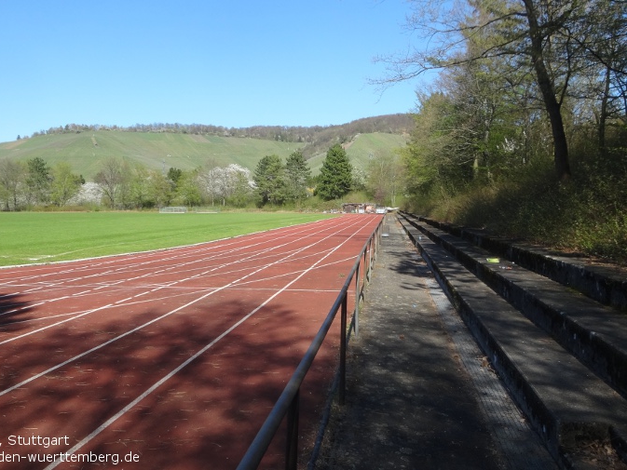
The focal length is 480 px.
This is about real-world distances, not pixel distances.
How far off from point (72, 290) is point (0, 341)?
4011 mm

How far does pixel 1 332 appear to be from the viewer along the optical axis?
264 inches

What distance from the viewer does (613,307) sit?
4614mm

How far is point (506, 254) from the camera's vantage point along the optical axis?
9485mm

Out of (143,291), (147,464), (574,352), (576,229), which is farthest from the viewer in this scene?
(143,291)

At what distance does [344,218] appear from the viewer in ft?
196

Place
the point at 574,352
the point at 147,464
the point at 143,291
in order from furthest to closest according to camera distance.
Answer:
the point at 143,291 → the point at 574,352 → the point at 147,464

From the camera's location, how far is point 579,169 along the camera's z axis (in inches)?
410

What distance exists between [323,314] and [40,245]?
62.0 feet

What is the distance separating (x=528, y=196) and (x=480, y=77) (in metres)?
9.69

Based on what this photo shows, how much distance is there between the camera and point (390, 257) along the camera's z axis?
15.2 meters

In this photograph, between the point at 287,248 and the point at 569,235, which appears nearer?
the point at 569,235

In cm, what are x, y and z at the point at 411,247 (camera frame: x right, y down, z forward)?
(394, 50, 1962)

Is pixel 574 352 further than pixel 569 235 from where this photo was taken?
No

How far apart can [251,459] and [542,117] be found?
2043 centimetres

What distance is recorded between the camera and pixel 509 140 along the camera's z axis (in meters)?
23.6

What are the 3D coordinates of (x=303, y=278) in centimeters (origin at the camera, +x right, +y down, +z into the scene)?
(-27, 109, 1189)

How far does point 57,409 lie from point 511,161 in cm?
2117

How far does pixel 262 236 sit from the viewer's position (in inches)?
1066

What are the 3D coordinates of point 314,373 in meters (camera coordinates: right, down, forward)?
(0.00, 1.42, 4.89)

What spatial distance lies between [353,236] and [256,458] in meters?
26.7

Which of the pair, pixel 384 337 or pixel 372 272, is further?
pixel 372 272

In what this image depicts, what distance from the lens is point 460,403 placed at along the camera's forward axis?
381 centimetres
